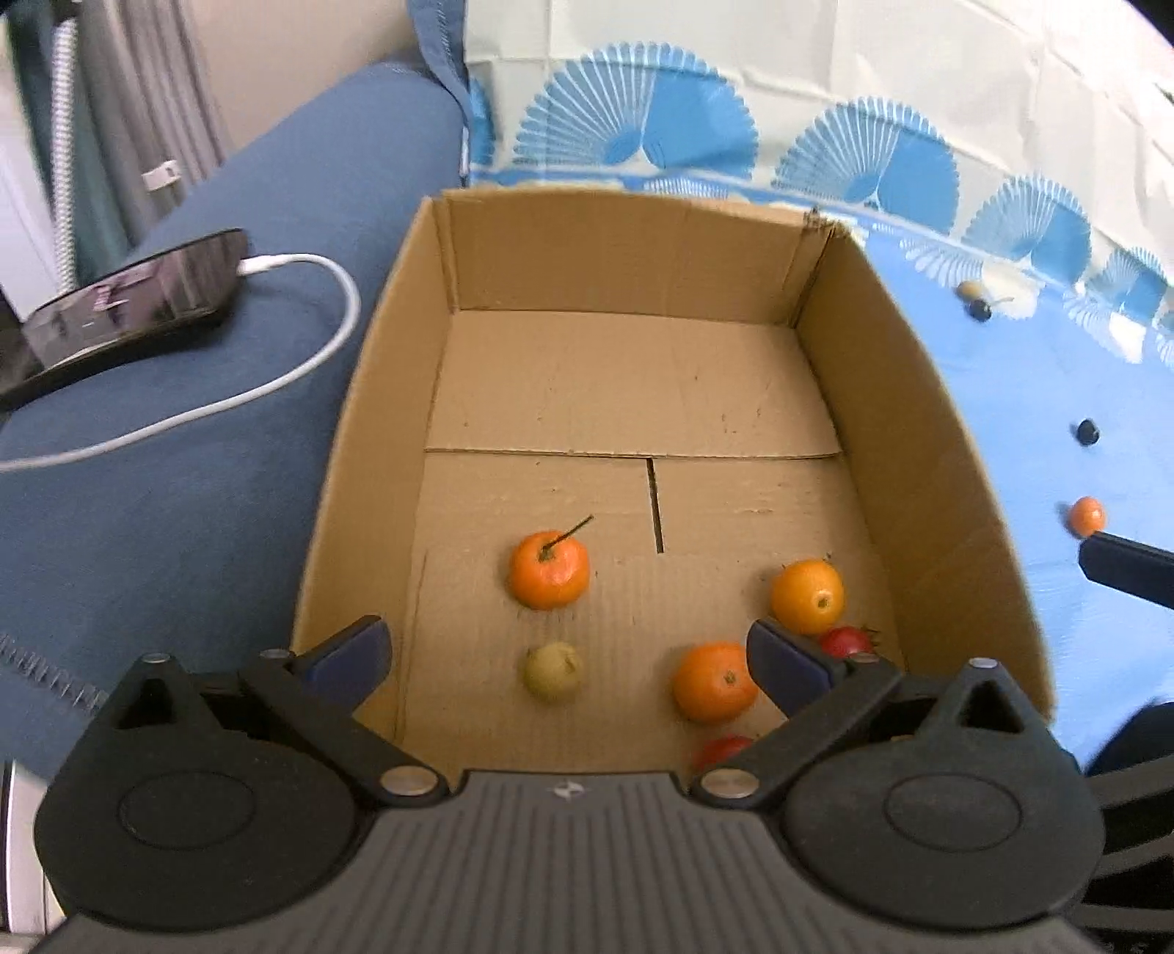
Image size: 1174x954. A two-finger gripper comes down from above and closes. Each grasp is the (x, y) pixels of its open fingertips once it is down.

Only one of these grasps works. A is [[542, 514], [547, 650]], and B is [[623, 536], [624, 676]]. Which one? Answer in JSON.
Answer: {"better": "A", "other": "misses"}

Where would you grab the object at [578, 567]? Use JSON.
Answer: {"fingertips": [[489, 578], [608, 578]]}

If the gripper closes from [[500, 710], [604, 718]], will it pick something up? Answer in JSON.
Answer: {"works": false, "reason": "slips"}

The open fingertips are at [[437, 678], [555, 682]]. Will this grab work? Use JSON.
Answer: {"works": false, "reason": "finger_hits_object"}

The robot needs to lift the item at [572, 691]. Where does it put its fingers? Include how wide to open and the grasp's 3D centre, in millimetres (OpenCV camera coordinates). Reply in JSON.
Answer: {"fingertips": [[503, 674], [604, 679]], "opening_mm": 48, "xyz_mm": [-9, 88, 247]}

